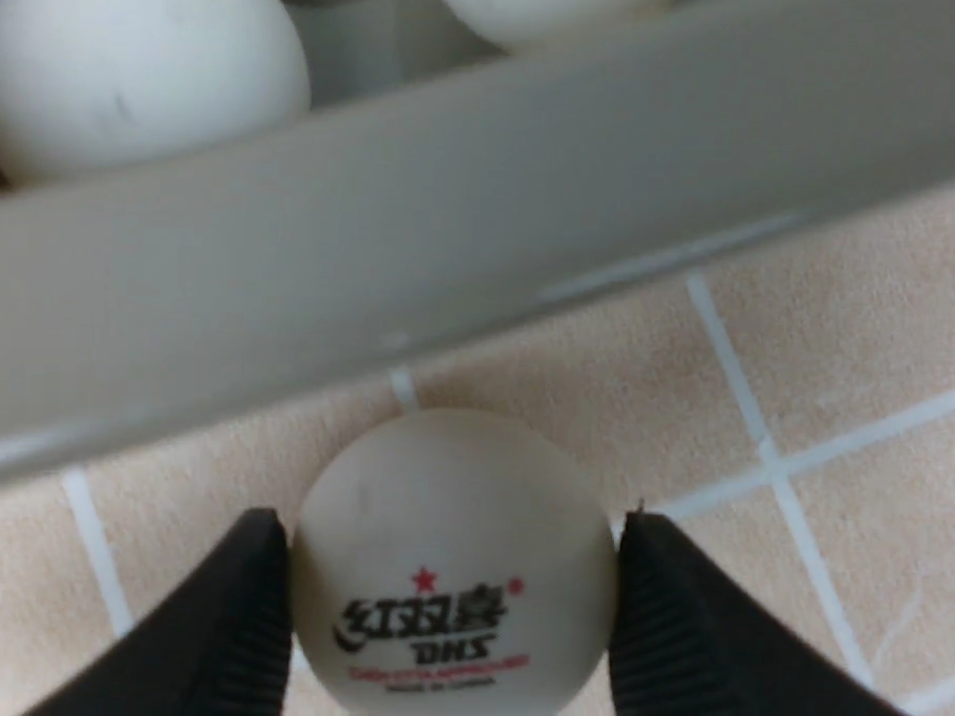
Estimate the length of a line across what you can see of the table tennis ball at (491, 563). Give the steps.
True size ≈ 3.6 cm
Edges: (292, 563), (615, 563)
Apparent size = 615 - 292 = 323 px
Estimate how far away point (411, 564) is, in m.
0.095
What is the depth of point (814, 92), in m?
0.052
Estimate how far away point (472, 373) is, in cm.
14.0
